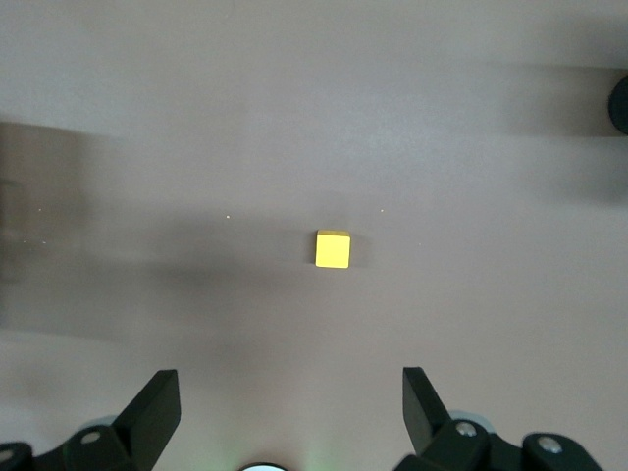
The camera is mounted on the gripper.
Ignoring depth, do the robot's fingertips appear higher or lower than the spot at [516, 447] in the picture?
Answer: The robot's fingertips are higher in the picture.
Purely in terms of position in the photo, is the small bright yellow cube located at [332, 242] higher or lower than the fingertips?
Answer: In the photo, the small bright yellow cube located at [332, 242] appears higher than the fingertips.
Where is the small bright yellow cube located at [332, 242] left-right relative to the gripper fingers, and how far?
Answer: Maybe 1.5 inches right.
